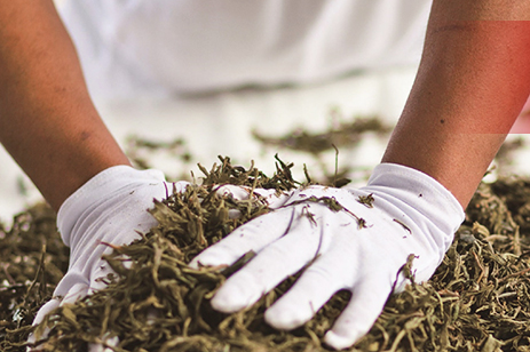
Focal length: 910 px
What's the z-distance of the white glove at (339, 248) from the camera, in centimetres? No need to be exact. 63
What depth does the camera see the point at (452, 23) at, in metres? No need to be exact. 0.71
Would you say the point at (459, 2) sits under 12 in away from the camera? no
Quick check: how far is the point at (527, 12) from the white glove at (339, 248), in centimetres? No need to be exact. 24
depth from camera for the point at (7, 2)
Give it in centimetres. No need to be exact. 78
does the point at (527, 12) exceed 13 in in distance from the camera yes
